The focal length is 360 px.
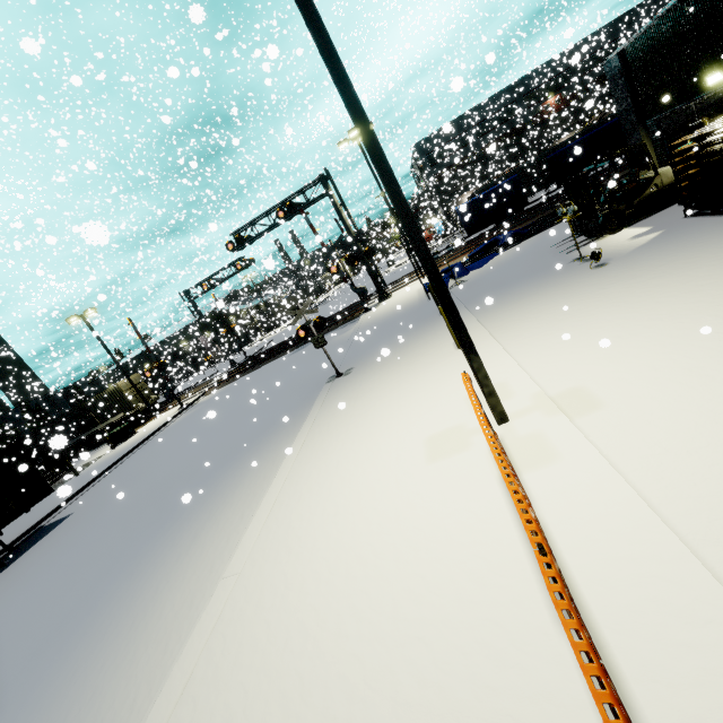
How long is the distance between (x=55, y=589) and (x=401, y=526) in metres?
9.91

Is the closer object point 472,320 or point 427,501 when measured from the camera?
point 427,501

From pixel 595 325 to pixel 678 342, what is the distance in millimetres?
1724

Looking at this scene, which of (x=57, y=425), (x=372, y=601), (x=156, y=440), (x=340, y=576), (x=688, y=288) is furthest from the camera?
(x=57, y=425)

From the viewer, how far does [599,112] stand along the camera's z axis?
51188mm

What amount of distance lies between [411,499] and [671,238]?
31.1ft

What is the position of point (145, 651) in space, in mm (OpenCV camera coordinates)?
(-3107, 4161, 5191)

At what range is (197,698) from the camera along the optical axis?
146 inches

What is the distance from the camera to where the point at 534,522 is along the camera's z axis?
233 cm

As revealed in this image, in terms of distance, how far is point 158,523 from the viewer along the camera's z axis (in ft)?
30.9

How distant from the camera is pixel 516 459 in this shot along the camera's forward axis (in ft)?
14.8

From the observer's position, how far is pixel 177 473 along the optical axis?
12.8 meters

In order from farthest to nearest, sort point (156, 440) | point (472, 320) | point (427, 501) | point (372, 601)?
point (156, 440)
point (472, 320)
point (427, 501)
point (372, 601)

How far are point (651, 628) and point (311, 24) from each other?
627 centimetres

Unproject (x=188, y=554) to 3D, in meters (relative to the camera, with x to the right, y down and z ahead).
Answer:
(-3.43, 3.81, 7.16)

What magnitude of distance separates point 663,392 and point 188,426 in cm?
2133

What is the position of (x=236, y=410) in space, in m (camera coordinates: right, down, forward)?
(-6.09, 2.40, 17.64)

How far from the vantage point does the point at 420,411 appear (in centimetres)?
699

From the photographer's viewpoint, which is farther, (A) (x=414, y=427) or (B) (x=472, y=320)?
(B) (x=472, y=320)

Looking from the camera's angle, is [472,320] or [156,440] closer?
[472,320]

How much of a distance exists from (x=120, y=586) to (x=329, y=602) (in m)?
5.98

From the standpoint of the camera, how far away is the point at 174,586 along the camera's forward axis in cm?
633

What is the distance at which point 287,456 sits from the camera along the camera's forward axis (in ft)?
27.0
